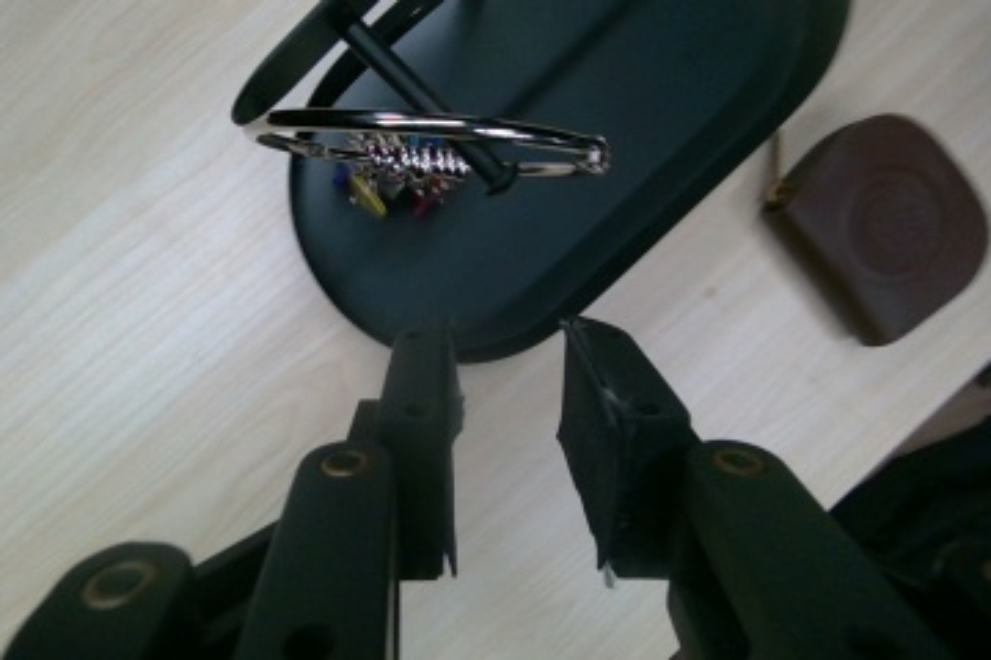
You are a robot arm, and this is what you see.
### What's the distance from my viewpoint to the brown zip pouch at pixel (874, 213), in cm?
29.6

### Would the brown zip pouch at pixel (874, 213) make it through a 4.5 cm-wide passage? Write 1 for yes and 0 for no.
0

